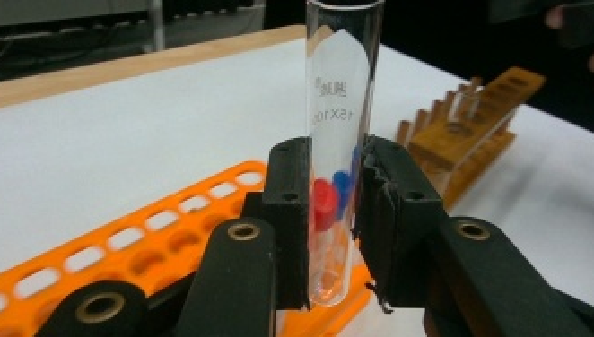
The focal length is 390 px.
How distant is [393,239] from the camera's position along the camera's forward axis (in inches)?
2.99

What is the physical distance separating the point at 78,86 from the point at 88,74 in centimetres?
3.6

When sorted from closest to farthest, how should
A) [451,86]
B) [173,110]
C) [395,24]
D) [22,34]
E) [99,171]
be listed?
1. [99,171]
2. [173,110]
3. [451,86]
4. [395,24]
5. [22,34]

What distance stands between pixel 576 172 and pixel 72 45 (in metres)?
2.112

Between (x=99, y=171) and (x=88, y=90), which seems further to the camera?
(x=88, y=90)

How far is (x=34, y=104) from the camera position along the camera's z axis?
1.272 ft

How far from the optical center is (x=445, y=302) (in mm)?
70

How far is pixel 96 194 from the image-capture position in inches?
11.92

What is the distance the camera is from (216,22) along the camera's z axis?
7.935ft

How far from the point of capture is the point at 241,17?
101.03 inches

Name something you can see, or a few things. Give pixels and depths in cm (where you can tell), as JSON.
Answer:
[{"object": "bare glass test tube", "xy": [345, 77]}, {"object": "orange rack", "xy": [140, 246], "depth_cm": 21.3}]

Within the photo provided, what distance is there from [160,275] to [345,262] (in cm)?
13.4

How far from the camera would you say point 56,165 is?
0.322 metres

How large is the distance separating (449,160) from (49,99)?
391mm

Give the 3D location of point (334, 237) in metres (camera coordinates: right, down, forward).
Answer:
(0.009, 0.017, 0.094)

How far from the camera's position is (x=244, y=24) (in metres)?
2.452

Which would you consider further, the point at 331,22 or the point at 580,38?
the point at 580,38

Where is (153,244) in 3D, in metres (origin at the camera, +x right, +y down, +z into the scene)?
(-0.079, 0.042, 0.214)
